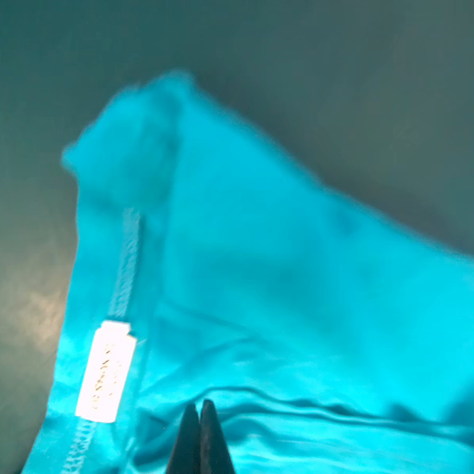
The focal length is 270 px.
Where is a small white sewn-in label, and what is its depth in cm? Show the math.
Pixel: (112, 349)
Edge pixels: (93, 420), (120, 321)
Size in the image = sqrt((120 - 93)**2 + (420 - 321)**2) = 103 px
Real size ~ 4.6 cm
Distance = focal length * real size / size in the image = 270 * 4.6 / 103 = 12.1 cm
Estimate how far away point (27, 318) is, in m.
0.11
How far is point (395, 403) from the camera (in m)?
0.12
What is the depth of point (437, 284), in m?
0.11
